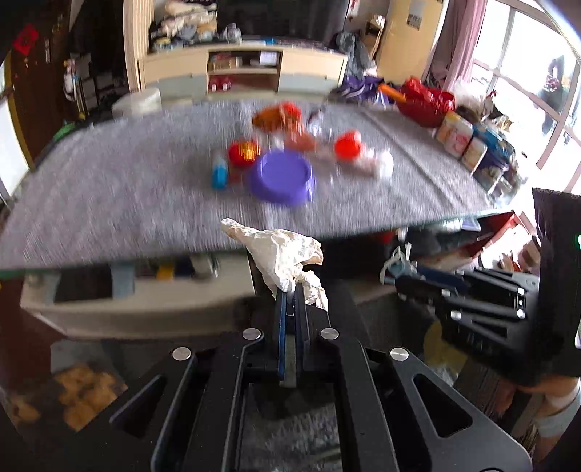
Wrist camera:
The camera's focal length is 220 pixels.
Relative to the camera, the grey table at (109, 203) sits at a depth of 8 in.
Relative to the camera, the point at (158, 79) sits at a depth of 41 in.
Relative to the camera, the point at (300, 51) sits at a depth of 45 in.
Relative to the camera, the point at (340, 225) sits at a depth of 9 in.
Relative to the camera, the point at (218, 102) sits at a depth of 16 in.
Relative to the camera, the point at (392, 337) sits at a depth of 21 in.
